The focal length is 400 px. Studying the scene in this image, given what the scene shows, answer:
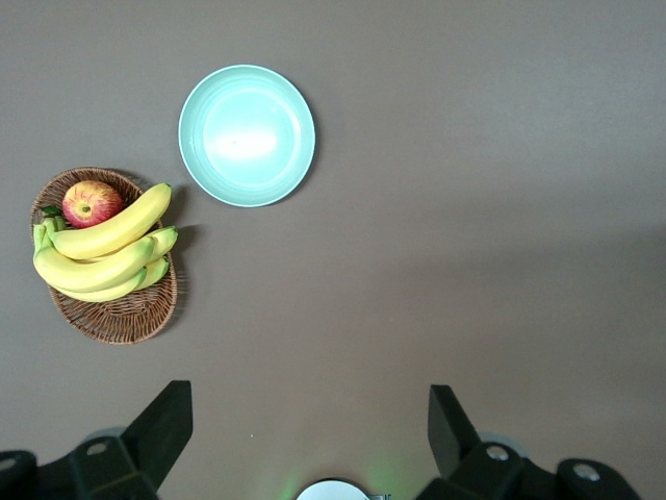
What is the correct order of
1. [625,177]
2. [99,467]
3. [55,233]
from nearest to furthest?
[99,467] < [55,233] < [625,177]

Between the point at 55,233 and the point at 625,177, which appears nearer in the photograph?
the point at 55,233

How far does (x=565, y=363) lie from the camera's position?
0.666 meters

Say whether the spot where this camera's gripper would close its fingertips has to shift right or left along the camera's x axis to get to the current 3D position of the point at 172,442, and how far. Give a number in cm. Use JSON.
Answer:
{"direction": "left", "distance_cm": 4.4}

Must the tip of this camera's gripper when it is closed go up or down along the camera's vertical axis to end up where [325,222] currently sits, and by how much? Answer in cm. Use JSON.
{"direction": "up", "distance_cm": 11.2}

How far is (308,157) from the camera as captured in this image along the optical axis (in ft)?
1.919

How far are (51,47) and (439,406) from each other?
0.726 meters

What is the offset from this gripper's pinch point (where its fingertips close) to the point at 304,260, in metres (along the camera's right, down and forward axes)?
(-0.040, -0.052, 0.476)

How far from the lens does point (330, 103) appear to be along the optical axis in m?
0.591

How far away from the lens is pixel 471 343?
0.662 metres

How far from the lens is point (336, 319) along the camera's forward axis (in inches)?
25.94

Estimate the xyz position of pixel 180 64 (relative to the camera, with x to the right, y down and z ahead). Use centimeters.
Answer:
(-22.7, -27.8, 58.4)

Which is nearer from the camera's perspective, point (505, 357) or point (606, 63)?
point (606, 63)

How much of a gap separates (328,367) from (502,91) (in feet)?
1.658

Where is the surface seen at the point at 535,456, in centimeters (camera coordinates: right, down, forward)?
(35.0, 35.5, 70.2)

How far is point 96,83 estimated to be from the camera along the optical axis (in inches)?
23.30

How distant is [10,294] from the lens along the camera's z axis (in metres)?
0.665

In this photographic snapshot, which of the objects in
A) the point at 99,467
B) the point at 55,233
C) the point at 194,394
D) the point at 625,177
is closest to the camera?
the point at 99,467

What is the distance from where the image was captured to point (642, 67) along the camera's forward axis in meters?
0.571

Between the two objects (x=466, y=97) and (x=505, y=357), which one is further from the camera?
(x=505, y=357)

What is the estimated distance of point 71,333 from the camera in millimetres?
678

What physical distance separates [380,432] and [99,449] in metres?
0.666

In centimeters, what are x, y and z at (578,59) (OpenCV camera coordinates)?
(34.5, -27.7, 57.0)

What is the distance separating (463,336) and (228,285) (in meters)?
0.392

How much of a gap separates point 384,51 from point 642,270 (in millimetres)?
524

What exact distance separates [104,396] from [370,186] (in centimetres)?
58.6

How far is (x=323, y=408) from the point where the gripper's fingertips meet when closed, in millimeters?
568
